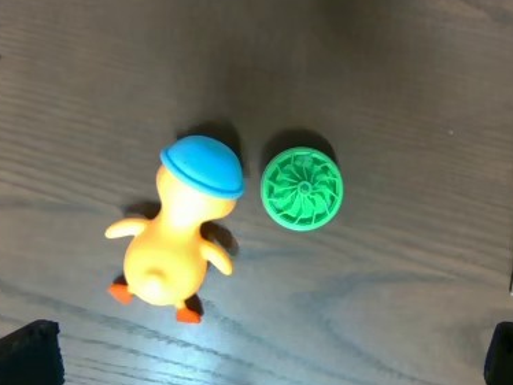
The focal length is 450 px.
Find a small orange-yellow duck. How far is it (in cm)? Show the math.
Position in the image: (199, 180)
Edges: (140, 296), (232, 154)
Size in pixels = √((232 - 140)² + (296 - 154)²) = 169 px
Physical size ≈ 9.8 cm
Distance = focal length · physical size / size in pixels = 450 · 9.8 / 169 = 26.1 cm
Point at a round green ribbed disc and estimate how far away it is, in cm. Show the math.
Position in the image: (302, 185)
Edges: (301, 147), (301, 230)
Size in pixels = 230 - 147 = 83 px
Physical size ≈ 5.2 cm
Distance = focal length · physical size / size in pixels = 450 · 5.2 / 83 = 28.2 cm
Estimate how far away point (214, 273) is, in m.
0.30
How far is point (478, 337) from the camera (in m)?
0.31
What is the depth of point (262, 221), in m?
0.30
